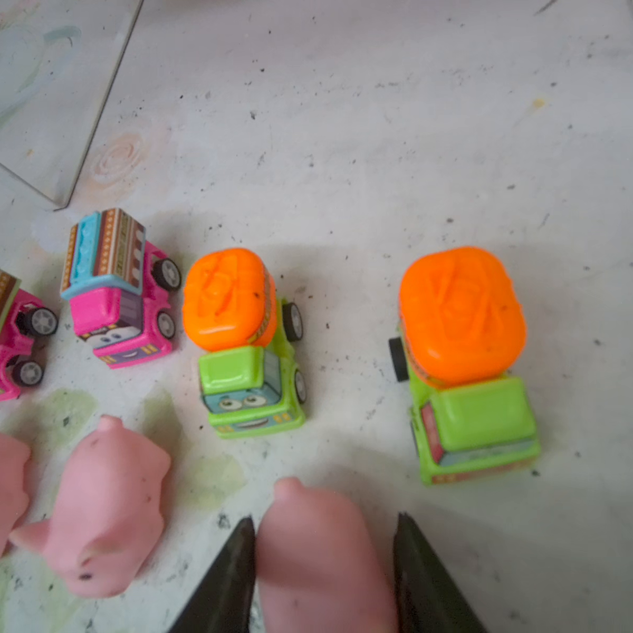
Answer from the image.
The side of the gripper that the small pink plastic pig at (97, 539) is on is the left.
